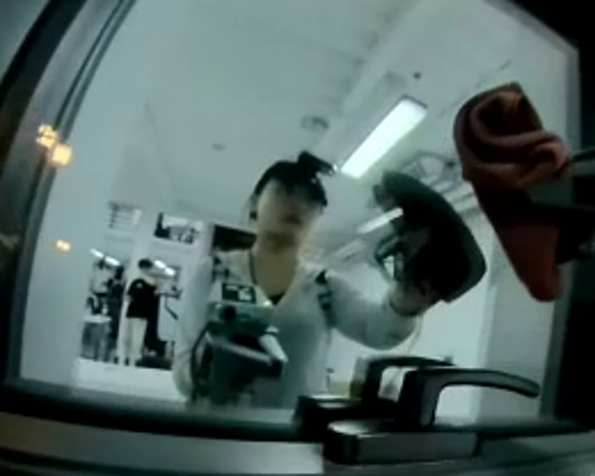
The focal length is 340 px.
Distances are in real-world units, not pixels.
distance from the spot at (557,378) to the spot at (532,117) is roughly 16 in
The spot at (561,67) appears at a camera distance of 22 in.
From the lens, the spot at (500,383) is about 8 in away.
